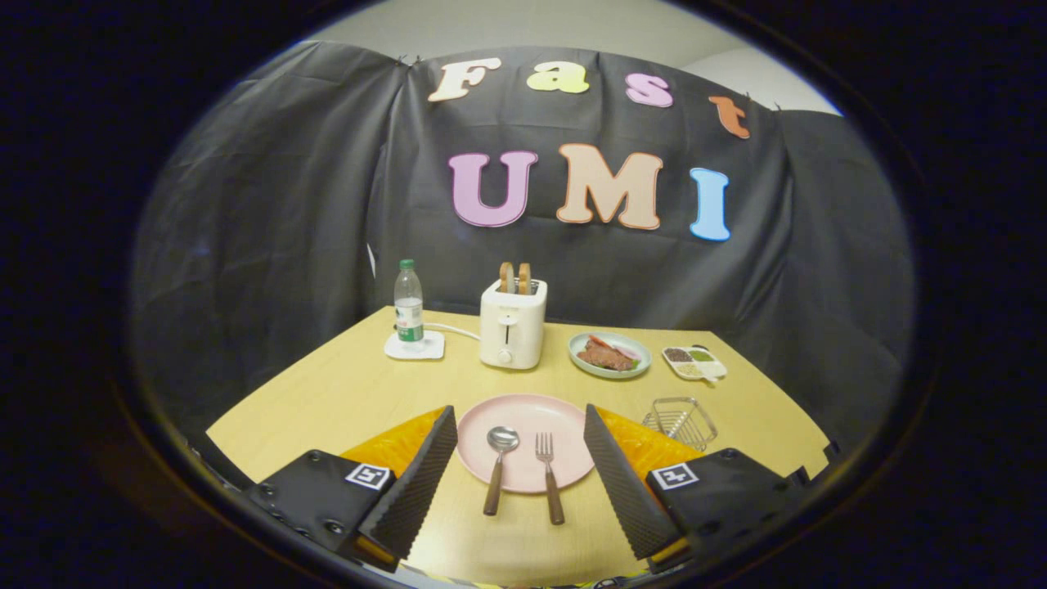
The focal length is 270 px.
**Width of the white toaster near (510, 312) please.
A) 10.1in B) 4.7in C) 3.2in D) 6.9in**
B

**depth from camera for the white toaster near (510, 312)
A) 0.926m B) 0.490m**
B

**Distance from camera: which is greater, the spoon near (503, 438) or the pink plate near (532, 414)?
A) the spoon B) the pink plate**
B

